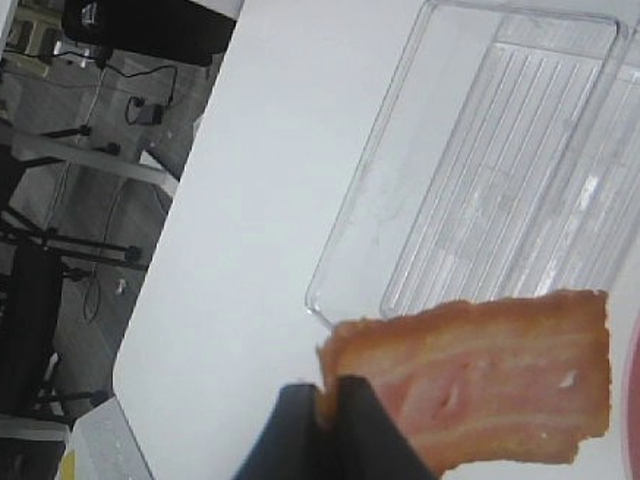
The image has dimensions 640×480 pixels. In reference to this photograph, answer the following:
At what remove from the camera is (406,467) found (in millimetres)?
88

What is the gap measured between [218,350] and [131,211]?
8.214 feet

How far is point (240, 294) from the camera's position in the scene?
577 mm

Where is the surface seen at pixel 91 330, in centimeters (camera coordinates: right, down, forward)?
(-95.9, 37.8, 306.8)

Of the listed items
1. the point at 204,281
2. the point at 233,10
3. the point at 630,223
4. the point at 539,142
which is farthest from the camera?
the point at 233,10

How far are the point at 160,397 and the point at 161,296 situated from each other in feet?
0.322

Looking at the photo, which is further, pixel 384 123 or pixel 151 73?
pixel 151 73

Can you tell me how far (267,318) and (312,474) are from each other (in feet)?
1.474

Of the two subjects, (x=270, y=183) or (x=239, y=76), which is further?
(x=239, y=76)

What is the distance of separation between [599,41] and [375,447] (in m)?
0.251

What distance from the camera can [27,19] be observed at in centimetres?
470.1

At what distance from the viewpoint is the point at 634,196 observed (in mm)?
319

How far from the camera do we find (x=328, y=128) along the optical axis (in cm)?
52.8

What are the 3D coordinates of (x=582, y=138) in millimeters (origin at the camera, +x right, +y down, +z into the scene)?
(117, -45, 329)

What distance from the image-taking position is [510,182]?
1.233ft

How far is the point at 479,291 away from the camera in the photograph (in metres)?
0.375

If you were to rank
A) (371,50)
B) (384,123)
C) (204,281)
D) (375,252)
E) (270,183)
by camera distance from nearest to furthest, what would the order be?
1. (384,123)
2. (375,252)
3. (371,50)
4. (270,183)
5. (204,281)

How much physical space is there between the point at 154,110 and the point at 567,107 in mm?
2867

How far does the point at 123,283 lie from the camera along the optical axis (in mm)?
2891

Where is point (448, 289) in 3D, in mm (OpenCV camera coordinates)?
(69, 26, 393)

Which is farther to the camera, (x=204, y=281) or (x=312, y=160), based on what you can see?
(x=204, y=281)

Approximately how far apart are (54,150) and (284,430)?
276.9 cm

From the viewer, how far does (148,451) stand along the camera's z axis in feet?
2.124
